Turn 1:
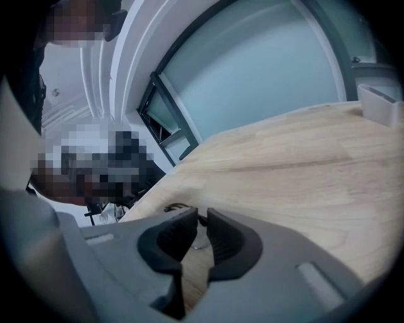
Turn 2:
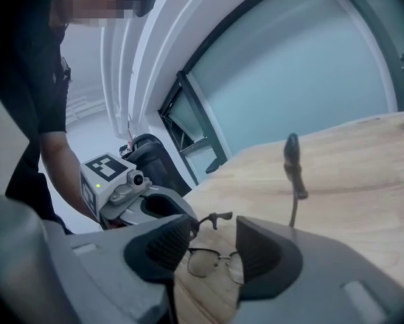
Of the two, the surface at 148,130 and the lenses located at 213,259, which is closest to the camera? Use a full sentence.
When the surface at 148,130 and the lenses located at 213,259 are compared by distance to the camera, the closer is the lenses located at 213,259.
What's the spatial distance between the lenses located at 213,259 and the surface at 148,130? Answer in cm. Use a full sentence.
Measured point to point, the lenses located at 213,259 and the surface at 148,130 are 218.9 cm apart.
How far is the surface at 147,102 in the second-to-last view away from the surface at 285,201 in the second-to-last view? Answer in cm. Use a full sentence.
The estimated distance from the surface at 285,201 in the second-to-last view to the surface at 147,102 in the second-to-last view is 196.4 cm.
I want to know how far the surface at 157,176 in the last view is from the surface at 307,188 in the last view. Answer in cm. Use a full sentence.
Going straight from the surface at 157,176 in the last view to the surface at 307,188 in the last view covers 62.0 cm.
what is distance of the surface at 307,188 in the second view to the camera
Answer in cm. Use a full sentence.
The surface at 307,188 in the second view is at a depth of 16.4 cm.
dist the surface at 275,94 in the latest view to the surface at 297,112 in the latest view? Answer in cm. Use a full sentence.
The real-world distance between the surface at 275,94 in the latest view and the surface at 297,112 in the latest view is approximately 22.4 cm.
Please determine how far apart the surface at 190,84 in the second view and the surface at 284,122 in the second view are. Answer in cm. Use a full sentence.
The vector from the surface at 190,84 in the second view to the surface at 284,122 in the second view has a length of 113.5 cm.
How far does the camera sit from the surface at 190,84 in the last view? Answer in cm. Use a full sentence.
Measured from the camera, the surface at 190,84 in the last view is 119.8 cm away.
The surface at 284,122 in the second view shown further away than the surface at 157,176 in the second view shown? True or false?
true
